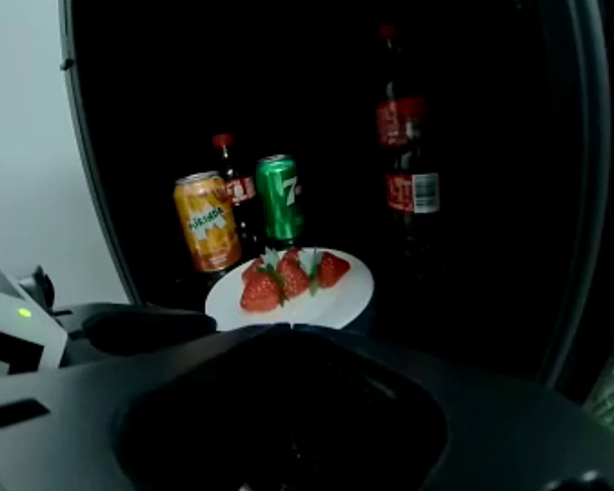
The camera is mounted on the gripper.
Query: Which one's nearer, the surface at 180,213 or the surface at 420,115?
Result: surface at 420,115
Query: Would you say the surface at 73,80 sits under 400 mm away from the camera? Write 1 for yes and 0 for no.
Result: 1
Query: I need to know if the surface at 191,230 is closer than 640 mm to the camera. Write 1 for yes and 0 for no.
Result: 1
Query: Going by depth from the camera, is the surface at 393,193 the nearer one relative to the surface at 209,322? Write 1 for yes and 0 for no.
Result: 0
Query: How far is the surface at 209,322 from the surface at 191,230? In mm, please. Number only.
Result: 130
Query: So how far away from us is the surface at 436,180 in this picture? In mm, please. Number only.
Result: 203
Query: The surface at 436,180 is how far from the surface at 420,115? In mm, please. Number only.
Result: 59
